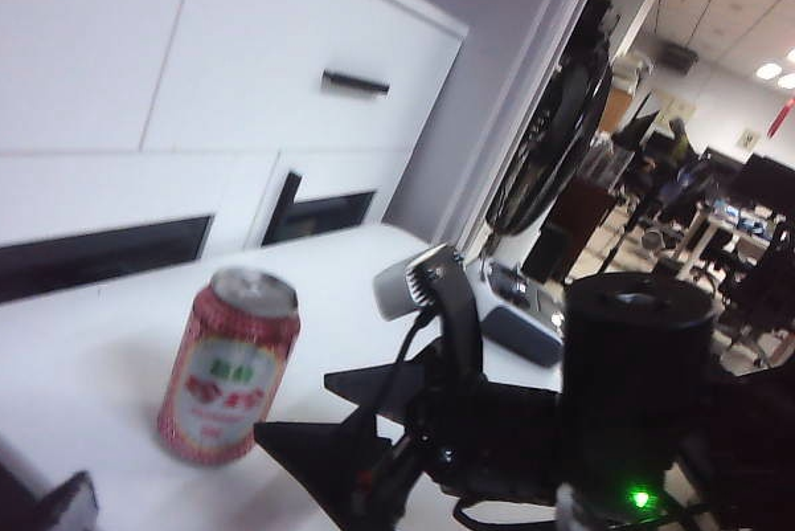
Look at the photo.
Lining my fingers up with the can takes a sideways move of 78 millimeters to the left.
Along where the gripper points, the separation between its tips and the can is 199 millimeters.
